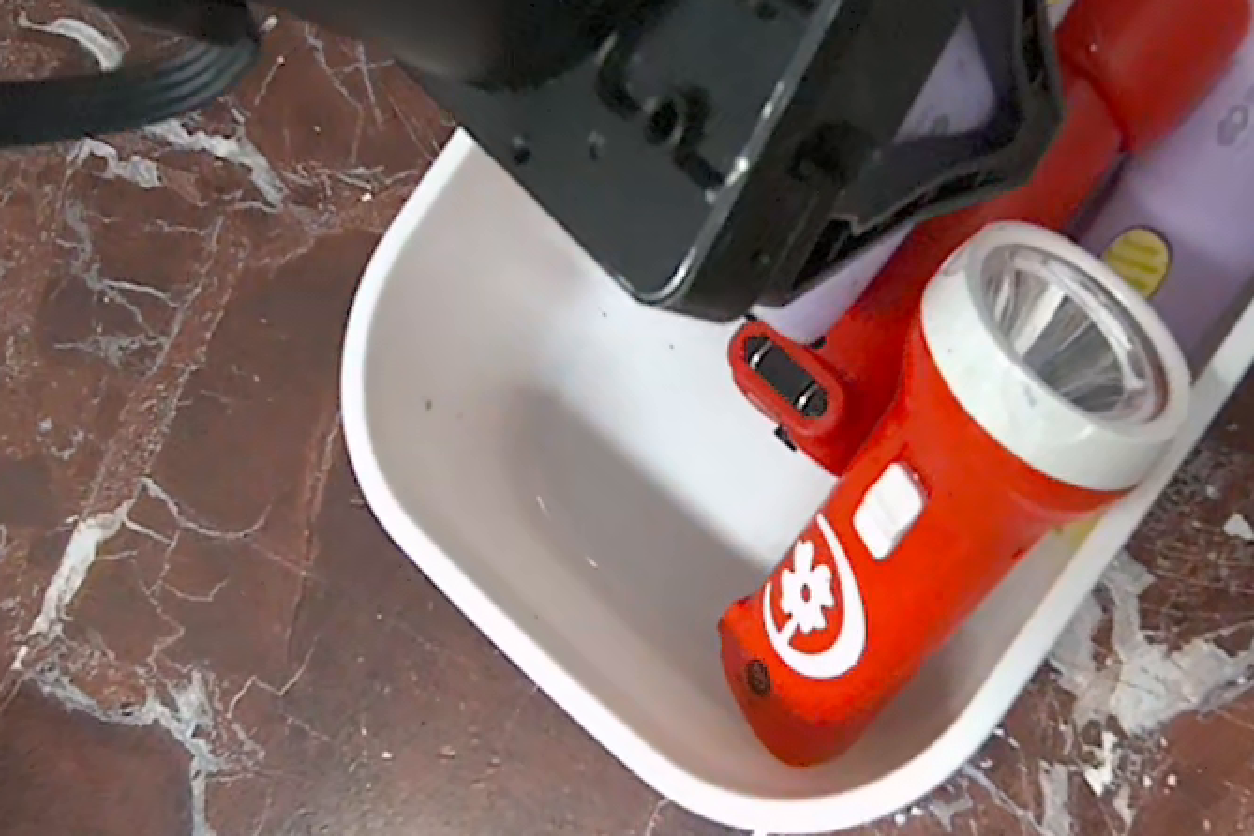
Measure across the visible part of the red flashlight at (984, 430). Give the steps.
Actual span ≈ 11.4 cm
Edges: (731, 684), (1126, 289)
Apparent span = √((1126 - 731)² + (684 - 289)²) = 559 px
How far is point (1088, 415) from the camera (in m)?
0.204
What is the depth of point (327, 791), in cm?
32.9
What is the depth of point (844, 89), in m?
0.141
